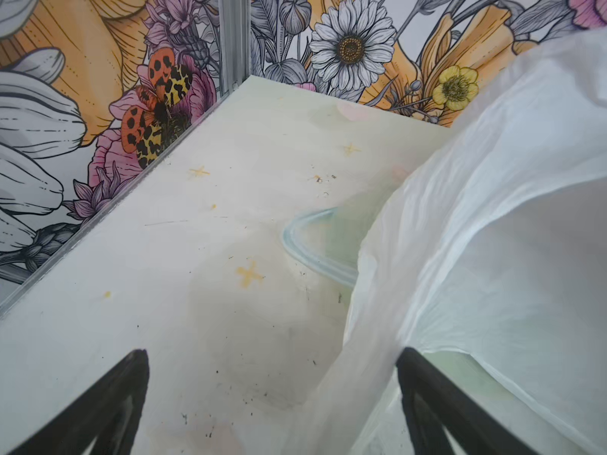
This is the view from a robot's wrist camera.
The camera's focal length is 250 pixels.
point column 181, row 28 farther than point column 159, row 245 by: 3.6 inches
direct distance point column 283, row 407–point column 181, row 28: 16.2 inches
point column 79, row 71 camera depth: 8.2 inches
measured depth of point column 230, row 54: 16.7 inches
